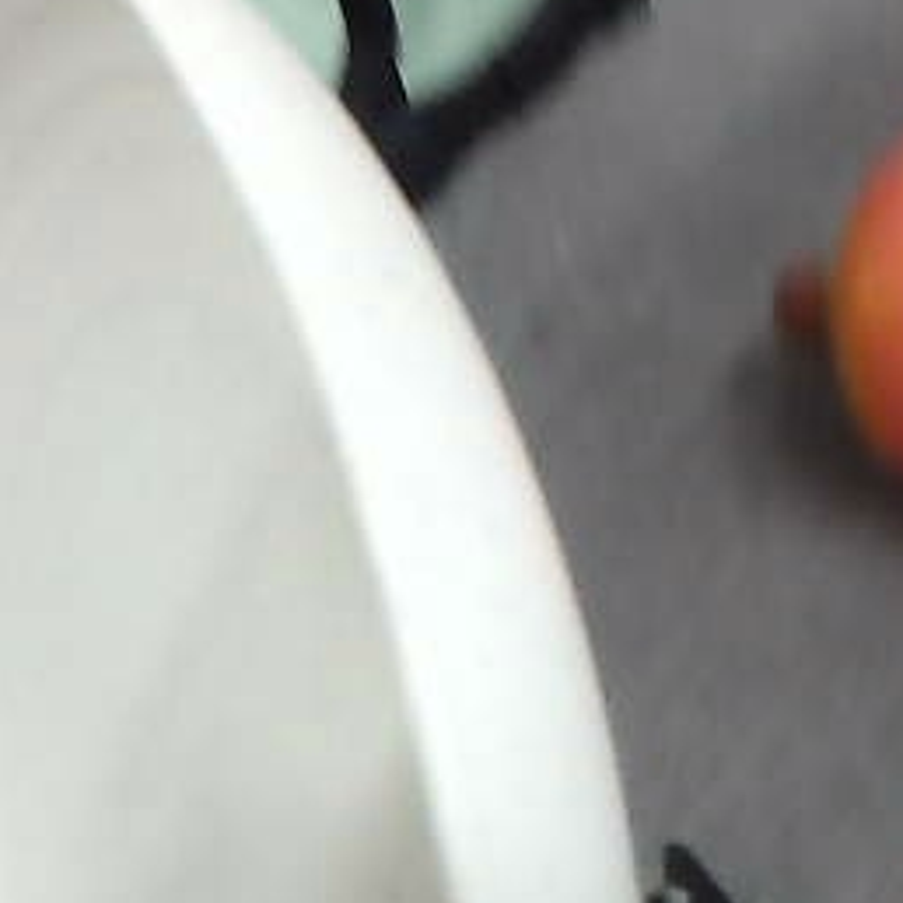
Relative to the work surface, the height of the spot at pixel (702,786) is 0 inches.
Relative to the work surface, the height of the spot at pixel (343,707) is 6 inches.
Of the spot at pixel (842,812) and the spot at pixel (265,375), the spot at pixel (265,375) is higher.
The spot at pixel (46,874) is 4 inches above the work surface.
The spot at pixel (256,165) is 9 inches above the work surface.
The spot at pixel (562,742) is 8 inches above the work surface.
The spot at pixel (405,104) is 1 inch above the work surface.
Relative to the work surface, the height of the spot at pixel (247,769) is 5 inches.
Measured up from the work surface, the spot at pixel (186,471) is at 6 inches.
